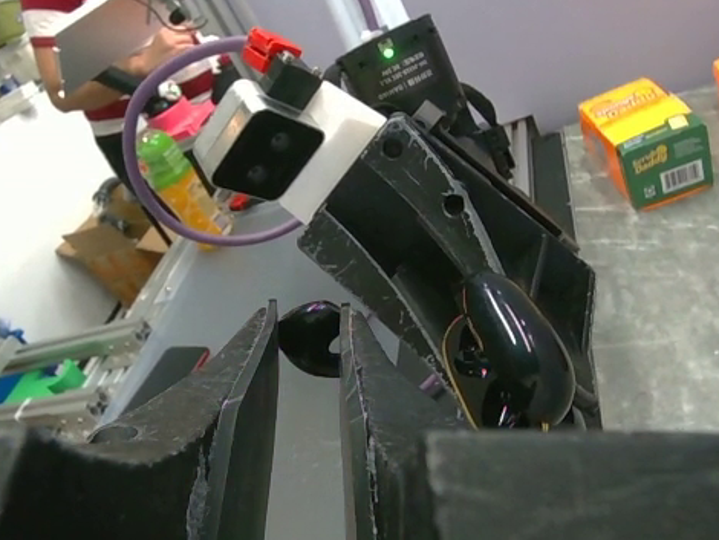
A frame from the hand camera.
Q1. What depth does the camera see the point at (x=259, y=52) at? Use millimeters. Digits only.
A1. 248

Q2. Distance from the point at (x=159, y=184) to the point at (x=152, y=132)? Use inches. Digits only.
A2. 2.9

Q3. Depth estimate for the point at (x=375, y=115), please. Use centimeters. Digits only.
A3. 25.5

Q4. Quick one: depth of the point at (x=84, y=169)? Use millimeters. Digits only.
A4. 2530

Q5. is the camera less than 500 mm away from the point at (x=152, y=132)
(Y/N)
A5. N.

